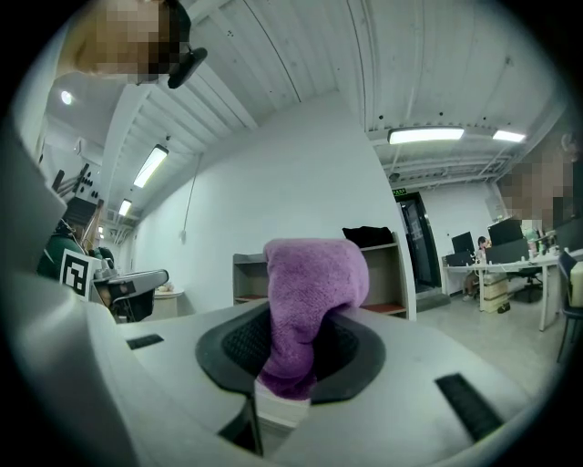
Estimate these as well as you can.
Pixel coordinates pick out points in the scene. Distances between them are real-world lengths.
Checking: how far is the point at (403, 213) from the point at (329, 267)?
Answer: ~4.427 m
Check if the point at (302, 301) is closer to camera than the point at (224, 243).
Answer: Yes
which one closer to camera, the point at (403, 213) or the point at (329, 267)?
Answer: Going with the point at (329, 267).
